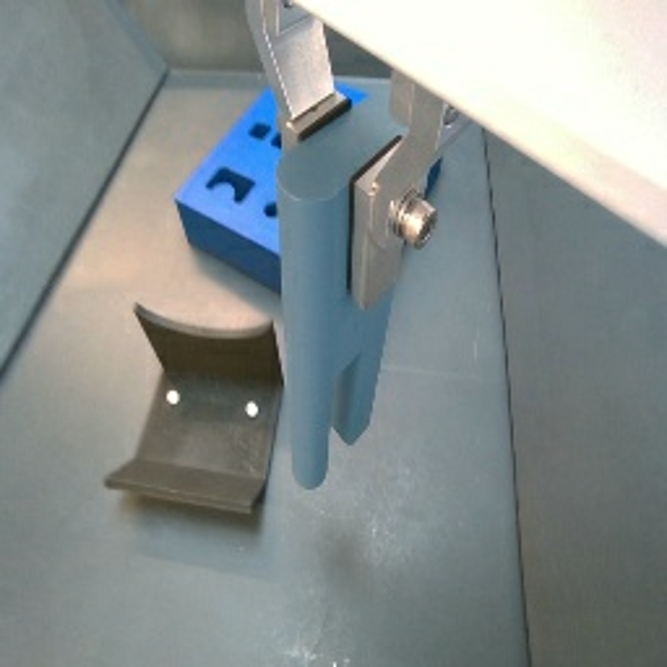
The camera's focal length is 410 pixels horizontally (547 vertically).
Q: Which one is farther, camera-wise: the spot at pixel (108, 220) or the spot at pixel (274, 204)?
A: the spot at pixel (108, 220)
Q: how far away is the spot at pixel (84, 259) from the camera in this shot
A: 47.5 centimetres
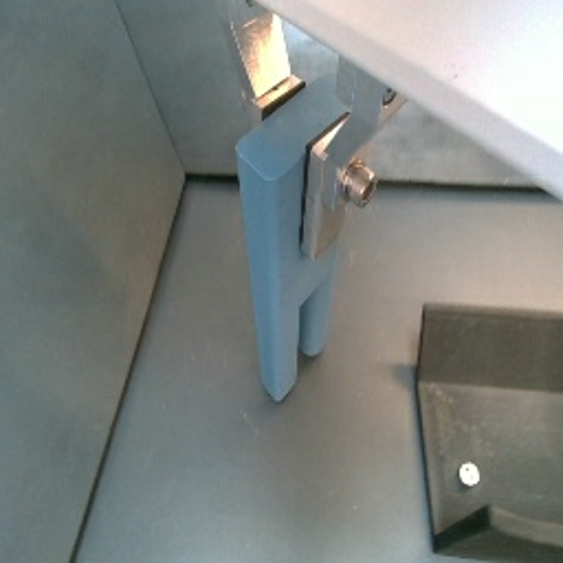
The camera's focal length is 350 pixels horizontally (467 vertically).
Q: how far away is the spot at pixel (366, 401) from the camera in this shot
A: 23.8 centimetres
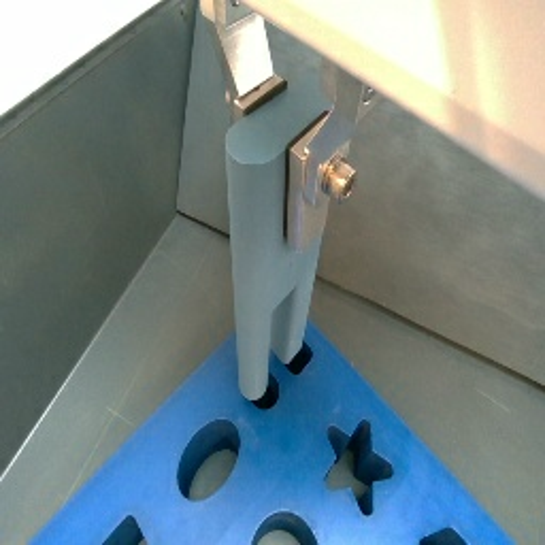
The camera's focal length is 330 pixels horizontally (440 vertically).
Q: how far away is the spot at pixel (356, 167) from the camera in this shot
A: 33.0 centimetres
